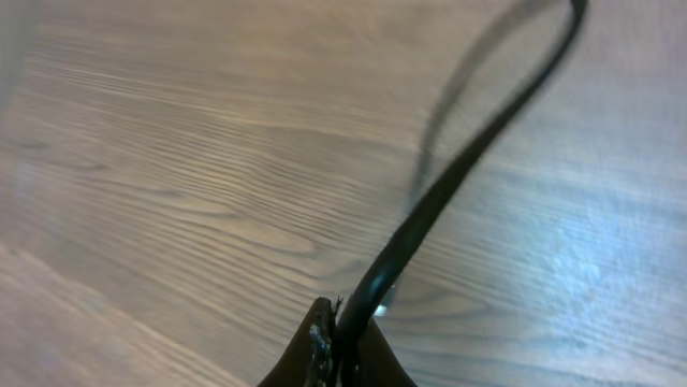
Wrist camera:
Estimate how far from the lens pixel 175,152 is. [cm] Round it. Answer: 34
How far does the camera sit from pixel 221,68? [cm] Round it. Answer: 34
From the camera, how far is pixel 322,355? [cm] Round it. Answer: 7
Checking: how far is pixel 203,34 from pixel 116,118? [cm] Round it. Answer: 13
